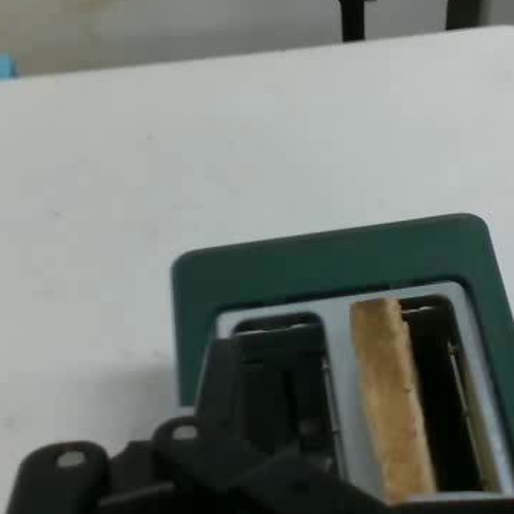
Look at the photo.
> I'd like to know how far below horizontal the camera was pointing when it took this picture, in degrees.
About 57 deg.
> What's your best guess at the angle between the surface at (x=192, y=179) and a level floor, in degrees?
About 0 deg.
